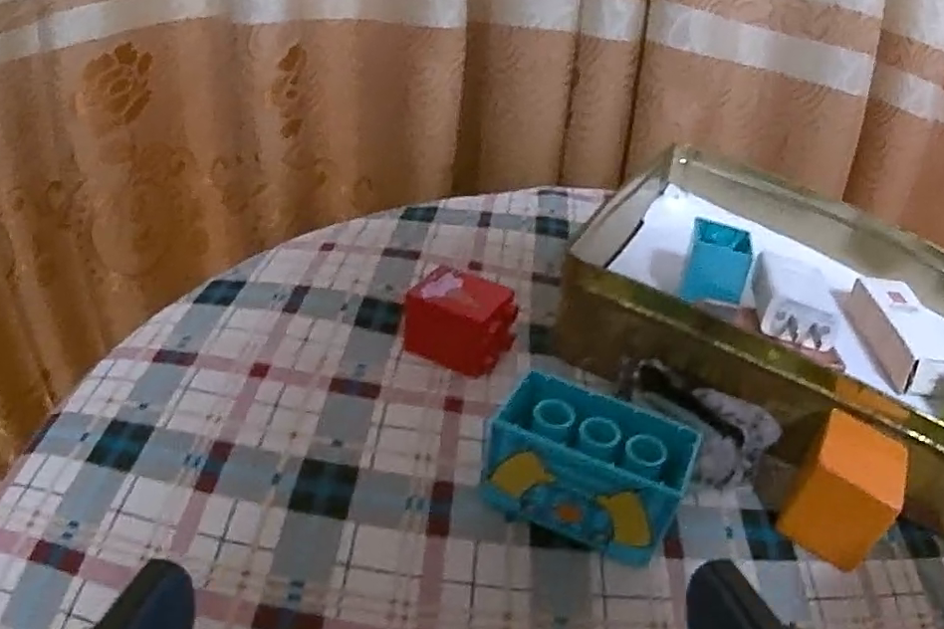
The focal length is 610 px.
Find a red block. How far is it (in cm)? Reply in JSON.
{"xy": [461, 321], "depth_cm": 25.2}
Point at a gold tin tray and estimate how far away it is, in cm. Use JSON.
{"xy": [665, 316], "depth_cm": 23.3}
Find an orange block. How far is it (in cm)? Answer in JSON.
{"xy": [844, 491], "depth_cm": 17.6}
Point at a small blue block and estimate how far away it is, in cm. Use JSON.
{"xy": [720, 259], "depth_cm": 27.0}
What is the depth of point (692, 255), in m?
0.276
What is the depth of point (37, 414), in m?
0.820
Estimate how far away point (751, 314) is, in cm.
26.9
